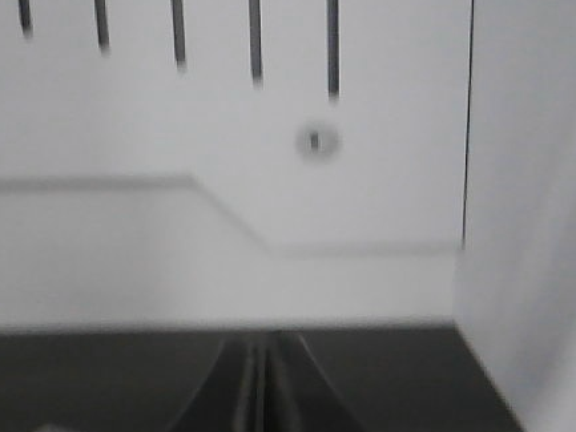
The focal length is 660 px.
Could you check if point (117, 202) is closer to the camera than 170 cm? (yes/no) yes
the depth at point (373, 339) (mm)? about 910 mm
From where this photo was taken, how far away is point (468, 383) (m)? about 0.787 m
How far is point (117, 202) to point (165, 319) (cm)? about 19.5 cm
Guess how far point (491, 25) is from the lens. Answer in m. about 0.779 m
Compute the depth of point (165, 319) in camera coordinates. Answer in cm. about 99.1 cm
